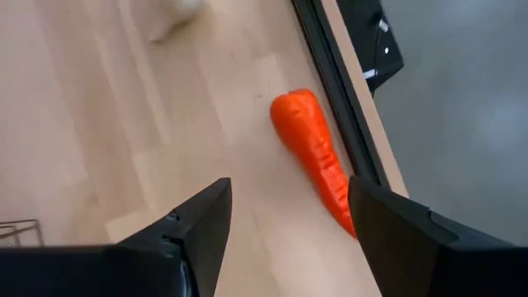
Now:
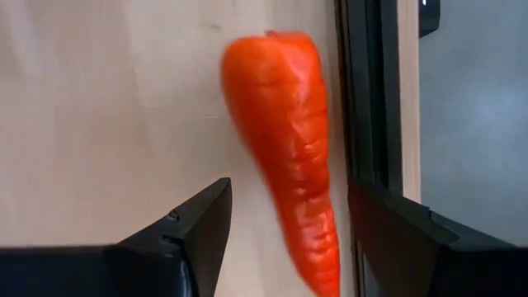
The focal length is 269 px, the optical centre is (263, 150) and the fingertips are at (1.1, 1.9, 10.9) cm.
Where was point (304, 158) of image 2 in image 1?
[320, 145]
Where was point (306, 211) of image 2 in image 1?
[328, 174]
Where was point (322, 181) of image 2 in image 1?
[333, 156]
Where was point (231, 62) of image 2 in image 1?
[274, 108]
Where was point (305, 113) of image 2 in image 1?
[314, 123]
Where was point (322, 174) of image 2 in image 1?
[331, 153]
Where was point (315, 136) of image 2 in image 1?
[322, 133]
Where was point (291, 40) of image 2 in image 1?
[300, 92]
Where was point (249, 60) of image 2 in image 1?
[283, 105]
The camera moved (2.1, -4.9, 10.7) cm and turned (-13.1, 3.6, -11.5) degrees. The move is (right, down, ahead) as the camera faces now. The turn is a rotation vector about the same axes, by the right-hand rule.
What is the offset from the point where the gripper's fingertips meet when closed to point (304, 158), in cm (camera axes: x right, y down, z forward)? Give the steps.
Same point in image 1: (320, 145)
Lens distortion: small
With the camera's turn undone = (320, 145) rotated by (13.1, -3.6, 11.5) degrees = (310, 93)
Disparity in y = 93 - 158 = -65 px
Pixels from centre = 93 - 150 = -57 px
Depth = (focal length * move down - pixels from centre * move ahead) / disparity = (269 * (-4.9) - (-57) * 10.7) / (-65) = (-1318.1 - (-609.9)) / (-65) = -708.2 / (-65) = 10.9 cm
Right of the camera = (x - centre x) * depth / focal length = (304 - 263) * 10.9 / 269 = 1.7 cm
Down from the camera = (y - centre y) * depth / focal length = (158 - 150) * 10.9 / 269 = 0.3 cm
Offset = (right, down, depth) - fingertips = (1.7, 0.3, 10.9) - (1.1, 1.9, 10.9) = (0.6, -1.6, 0.0) cm
Between the fingers? maybe
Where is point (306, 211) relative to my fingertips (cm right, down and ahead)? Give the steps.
Same point in image 1: (328, 174)
Lens distortion: small
With the camera's turn undone = (328, 174) rotated by (13.1, -3.6, 11.5) degrees = (311, 123)
Disparity in y = 123 - 211 = -88 px
Pixels from centre = 123 - 150 = -27 px
Depth = (focal length * move down - pixels from centre * move ahead) / disparity = (269 * (-4.9) - (-27) * 10.7) / (-88) = (-1318.1 - (-288.9)) / (-88) = -1029.2 / (-88) = 11.7 cm
Right of the camera = (x - centre x) * depth / focal length = (306 - 263) * 11.7 / 269 = 1.9 cm
Down from the camera = (y - centre y) * depth / focal length = (211 - 150) * 11.7 / 269 = 2.7 cm
Offset = (right, down, depth) - fingertips = (1.9, 2.7, 11.7) - (1.1, 1.9, 10.9) = (0.8, 0.8, 0.8) cm
Between the fingers? maybe
